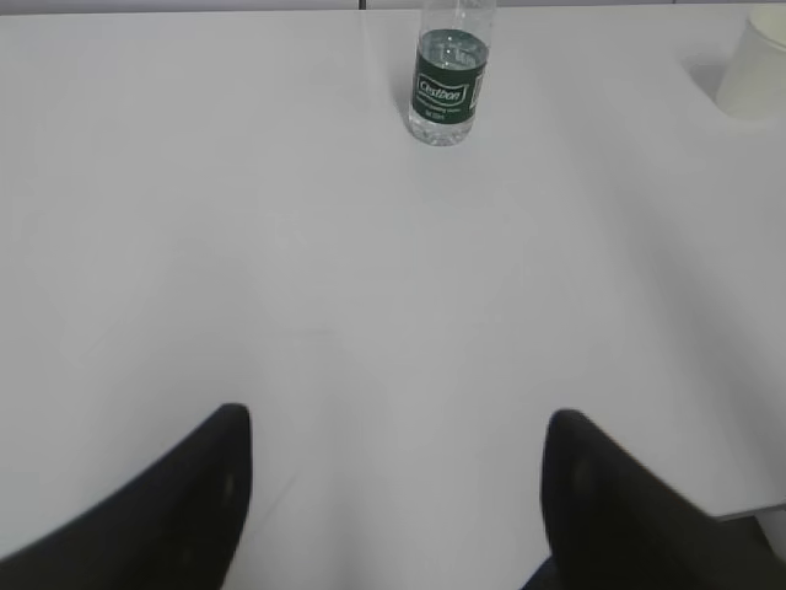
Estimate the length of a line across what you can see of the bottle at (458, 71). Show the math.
Actual size: about 5.5 cm
Edges: (415, 66), (483, 75)
Size in pixels = sqrt((483 - 415)^2 + (75 - 66)^2) = 69 px
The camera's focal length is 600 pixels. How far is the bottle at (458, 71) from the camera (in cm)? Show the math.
Distance = focal length * actual size / size in pixels = 600 * 5.5 / 69 = 47.8 cm
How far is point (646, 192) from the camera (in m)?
0.51
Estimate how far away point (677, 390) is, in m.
0.39
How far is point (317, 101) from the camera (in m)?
0.56
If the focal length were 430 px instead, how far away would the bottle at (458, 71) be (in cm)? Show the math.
Distance = focal length * actual size / size in pixels = 430 * 5.5 / 69 = 34.3 cm
